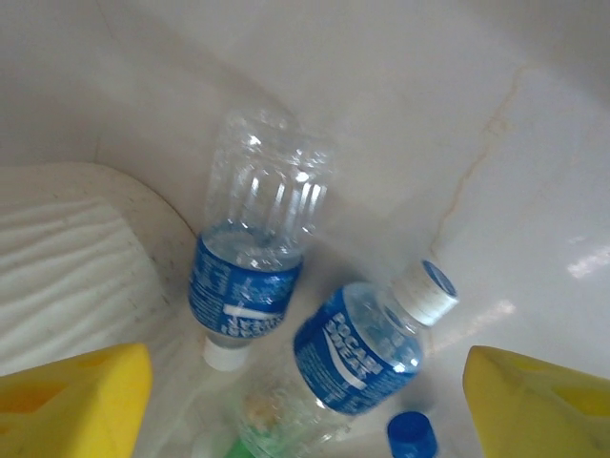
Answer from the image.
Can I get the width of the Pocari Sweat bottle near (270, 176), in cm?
It's about 5.9 centimetres across.
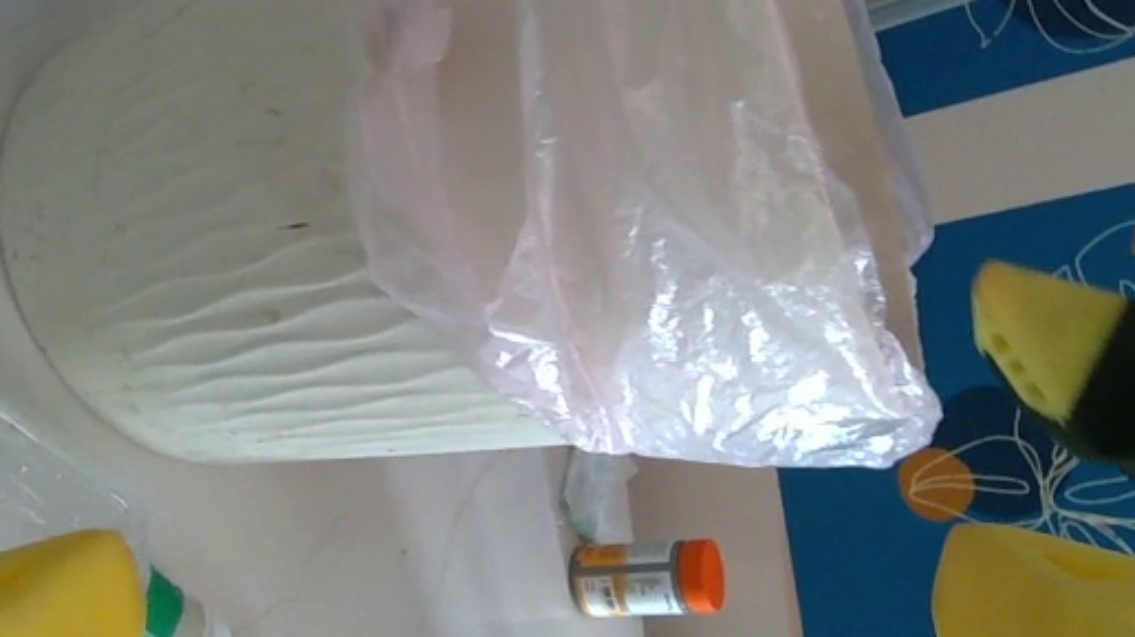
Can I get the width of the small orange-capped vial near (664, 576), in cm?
It's about 5.0 centimetres across.
